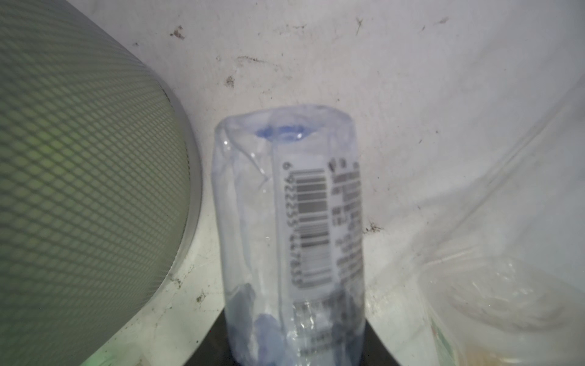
**Say the depth of the point at (411, 149). In centimetres, please. Number only.**
14.3

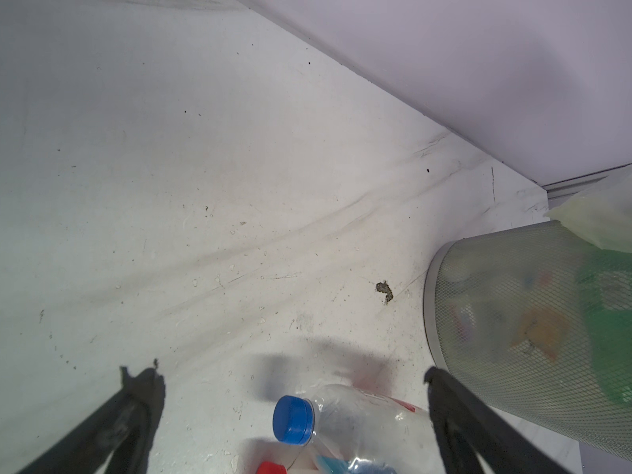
**Say the depth of the point at (429, 167). In centimetres, please. Number only.**
43.0

